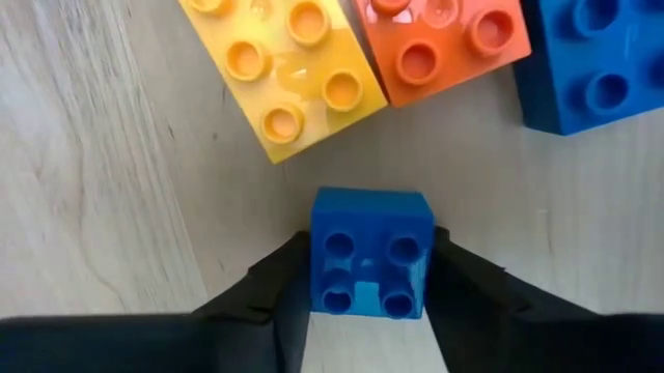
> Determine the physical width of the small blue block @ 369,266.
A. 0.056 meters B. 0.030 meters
B
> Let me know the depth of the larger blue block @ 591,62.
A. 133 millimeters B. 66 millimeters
B
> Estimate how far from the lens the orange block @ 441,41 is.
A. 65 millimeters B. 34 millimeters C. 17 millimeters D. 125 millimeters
A
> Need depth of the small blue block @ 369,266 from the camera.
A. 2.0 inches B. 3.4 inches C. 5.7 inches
B
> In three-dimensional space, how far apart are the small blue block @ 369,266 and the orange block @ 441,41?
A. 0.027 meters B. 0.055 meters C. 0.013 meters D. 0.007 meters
B
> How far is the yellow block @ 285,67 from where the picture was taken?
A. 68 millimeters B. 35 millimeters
A
